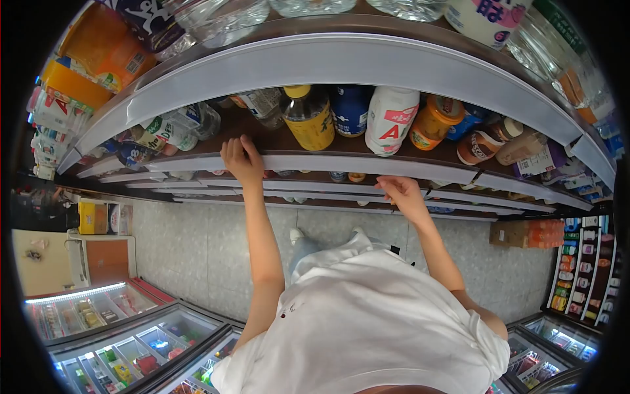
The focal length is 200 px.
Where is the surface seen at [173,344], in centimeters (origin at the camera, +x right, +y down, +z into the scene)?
(-137.4, 129.3, 113.3)

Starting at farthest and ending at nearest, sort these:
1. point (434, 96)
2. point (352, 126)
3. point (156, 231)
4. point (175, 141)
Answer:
point (156, 231), point (175, 141), point (352, 126), point (434, 96)

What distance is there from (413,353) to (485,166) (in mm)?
374

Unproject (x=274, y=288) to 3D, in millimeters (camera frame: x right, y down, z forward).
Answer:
(-91, 161, 358)

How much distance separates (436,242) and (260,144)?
1.346ft

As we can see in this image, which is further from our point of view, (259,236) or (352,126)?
(259,236)

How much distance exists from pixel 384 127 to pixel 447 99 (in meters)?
0.105

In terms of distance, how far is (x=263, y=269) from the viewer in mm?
385

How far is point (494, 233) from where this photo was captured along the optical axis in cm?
119.2

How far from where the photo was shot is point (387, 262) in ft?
1.189

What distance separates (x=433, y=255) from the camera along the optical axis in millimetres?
355

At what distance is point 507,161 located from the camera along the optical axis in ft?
0.921

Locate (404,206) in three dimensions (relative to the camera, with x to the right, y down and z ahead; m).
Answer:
(0.153, 0.004, 0.352)

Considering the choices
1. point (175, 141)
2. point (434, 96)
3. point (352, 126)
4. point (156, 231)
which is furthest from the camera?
point (156, 231)

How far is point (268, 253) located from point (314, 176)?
344mm

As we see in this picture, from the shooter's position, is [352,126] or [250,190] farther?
[250,190]

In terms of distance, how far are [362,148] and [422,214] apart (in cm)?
16.6

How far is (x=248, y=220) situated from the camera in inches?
15.75

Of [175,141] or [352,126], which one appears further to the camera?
[175,141]

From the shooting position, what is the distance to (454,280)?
0.335 meters

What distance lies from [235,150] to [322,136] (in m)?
0.165

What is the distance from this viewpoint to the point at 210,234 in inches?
64.28

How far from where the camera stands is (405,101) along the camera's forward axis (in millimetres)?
189
